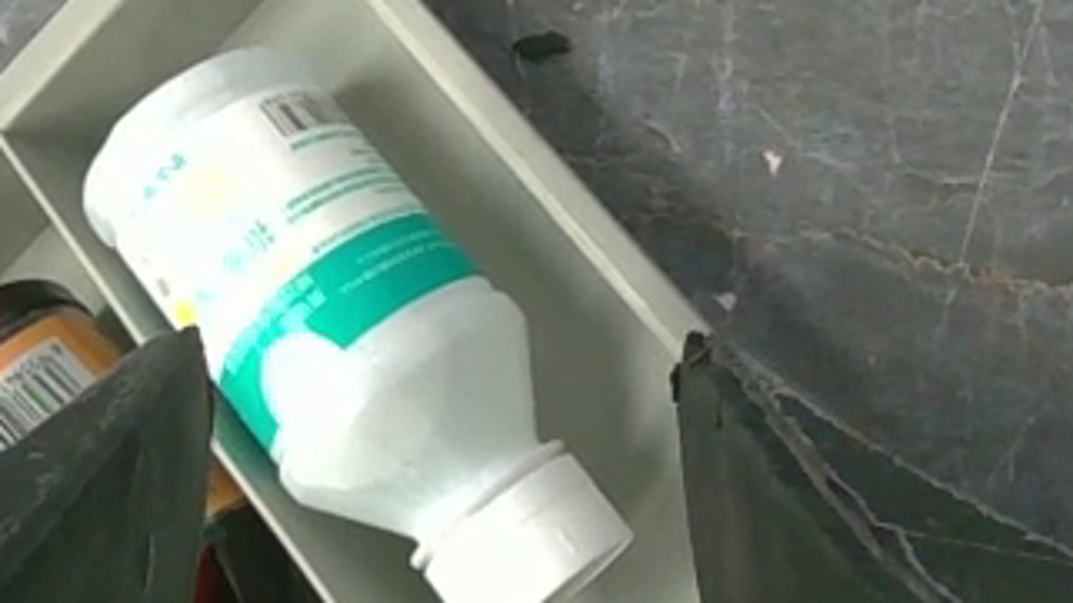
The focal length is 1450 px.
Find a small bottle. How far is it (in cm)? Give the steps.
Position in the image: (251, 208)
Edges: (162, 88), (559, 599)
Apparent size = √((559 - 162)² + (599 - 88)²) = 647 px
Physical size ≈ 9.9 cm
Depth = focal length × physical size / apparent size = 1450 × 9.9 / 647 = 22.2 cm
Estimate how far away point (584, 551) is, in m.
0.21
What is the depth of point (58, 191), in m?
0.25
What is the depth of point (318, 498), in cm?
22.1
